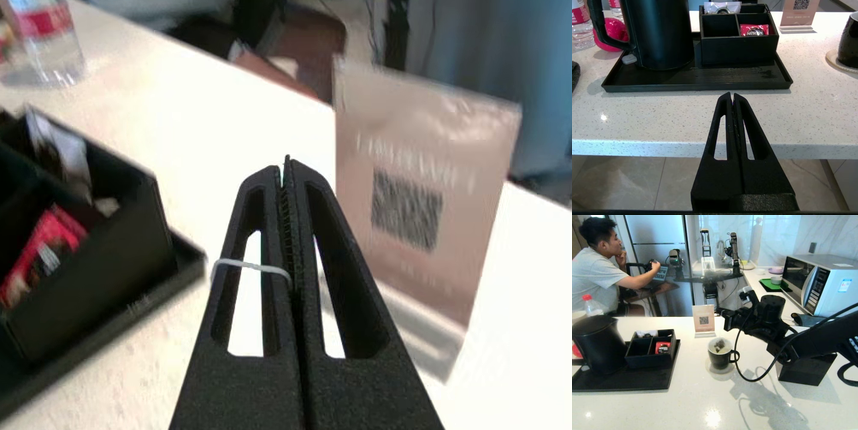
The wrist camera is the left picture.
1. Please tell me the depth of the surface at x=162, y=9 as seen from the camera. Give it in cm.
About 109.7 centimeters from the camera.
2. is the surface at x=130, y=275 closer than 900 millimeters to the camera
yes
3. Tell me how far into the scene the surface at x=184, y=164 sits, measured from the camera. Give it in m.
Somewhere near 0.510 meters.
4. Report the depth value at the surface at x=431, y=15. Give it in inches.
It's 62.5 inches away.
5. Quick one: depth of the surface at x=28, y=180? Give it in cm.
Looks like 39.1 centimeters.
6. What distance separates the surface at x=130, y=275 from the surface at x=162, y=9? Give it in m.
It's about 0.889 meters.
